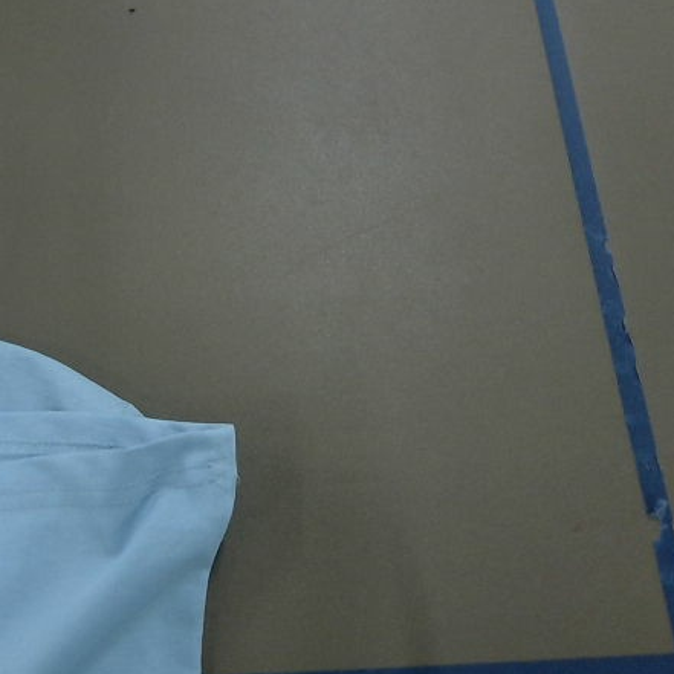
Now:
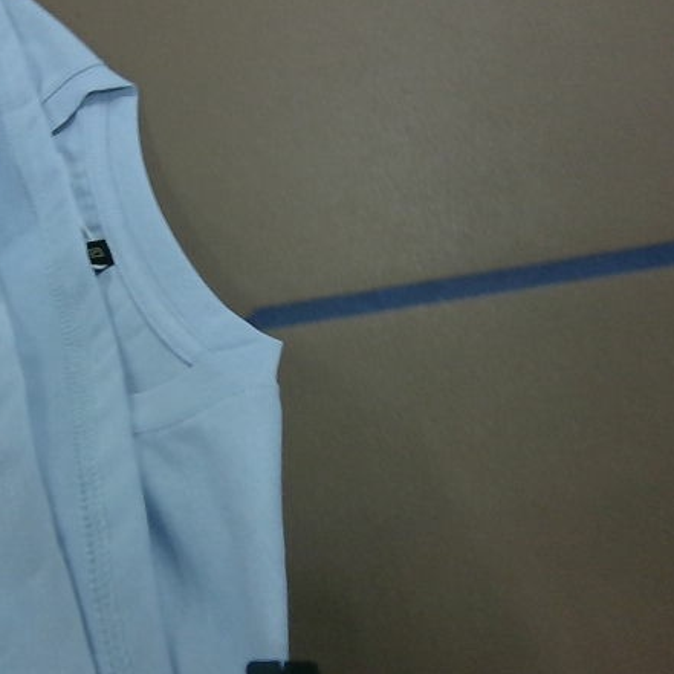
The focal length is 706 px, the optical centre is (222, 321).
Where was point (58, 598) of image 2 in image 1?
out of view
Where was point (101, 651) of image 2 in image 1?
out of view
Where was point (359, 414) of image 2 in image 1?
out of view
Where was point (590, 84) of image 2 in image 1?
[394, 455]
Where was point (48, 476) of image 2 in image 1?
out of view
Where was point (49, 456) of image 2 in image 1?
out of view
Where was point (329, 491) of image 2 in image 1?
out of view
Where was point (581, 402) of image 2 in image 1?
out of view
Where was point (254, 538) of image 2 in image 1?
out of view
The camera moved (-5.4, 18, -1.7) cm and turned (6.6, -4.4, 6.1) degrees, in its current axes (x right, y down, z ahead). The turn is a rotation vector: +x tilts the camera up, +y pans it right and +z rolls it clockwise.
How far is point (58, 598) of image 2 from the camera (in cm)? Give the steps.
In image 1: out of view, so can't triangulate
Depth ~ 21.9 cm
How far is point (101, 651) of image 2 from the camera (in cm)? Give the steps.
In image 1: out of view, so can't triangulate
Depth ~ 20.8 cm
